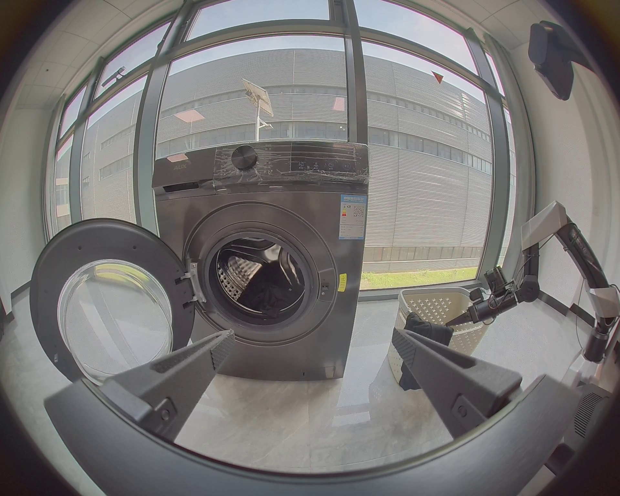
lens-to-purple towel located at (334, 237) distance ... Purple towel not visible.
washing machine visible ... Yes.
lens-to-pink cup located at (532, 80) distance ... No pink cup in view.
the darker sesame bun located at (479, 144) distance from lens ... Not found.
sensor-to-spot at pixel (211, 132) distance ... 88.5 cm.
